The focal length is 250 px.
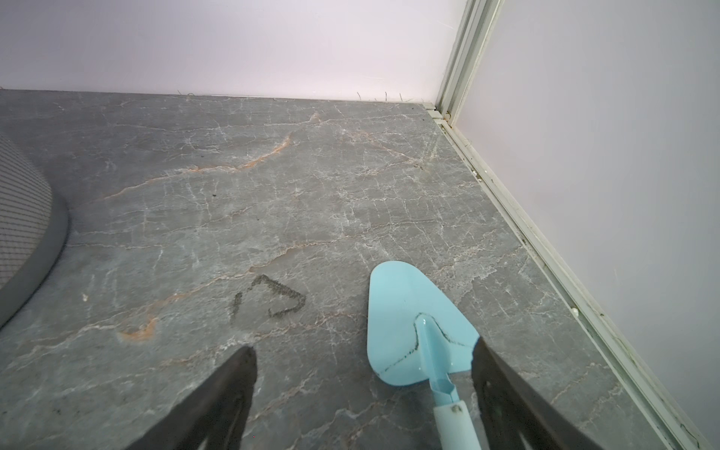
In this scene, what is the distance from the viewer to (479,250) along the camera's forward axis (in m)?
0.23

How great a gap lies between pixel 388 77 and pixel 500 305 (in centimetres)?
37.0

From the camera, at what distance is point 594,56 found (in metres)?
0.25

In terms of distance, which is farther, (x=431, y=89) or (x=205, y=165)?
(x=431, y=89)

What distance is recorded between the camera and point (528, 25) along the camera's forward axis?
0.31 meters

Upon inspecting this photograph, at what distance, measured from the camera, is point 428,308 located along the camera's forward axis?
0.17m

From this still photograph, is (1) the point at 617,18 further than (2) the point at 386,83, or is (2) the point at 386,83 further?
(2) the point at 386,83

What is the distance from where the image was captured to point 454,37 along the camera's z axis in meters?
0.40

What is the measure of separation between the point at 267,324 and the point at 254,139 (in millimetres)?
212

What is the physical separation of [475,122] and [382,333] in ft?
1.23

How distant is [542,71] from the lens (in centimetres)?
30.0

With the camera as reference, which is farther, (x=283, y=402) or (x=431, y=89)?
(x=431, y=89)

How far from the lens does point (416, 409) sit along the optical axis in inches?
5.89

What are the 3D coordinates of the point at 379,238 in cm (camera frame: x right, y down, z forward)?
(1.4, 1.8, 22.9)

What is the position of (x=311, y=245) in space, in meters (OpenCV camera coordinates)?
(-0.044, 0.023, 0.214)

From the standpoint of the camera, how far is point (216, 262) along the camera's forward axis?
0.19m

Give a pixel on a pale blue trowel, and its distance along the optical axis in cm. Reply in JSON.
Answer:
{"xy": [413, 323], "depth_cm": 15.9}

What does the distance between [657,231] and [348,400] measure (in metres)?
0.28
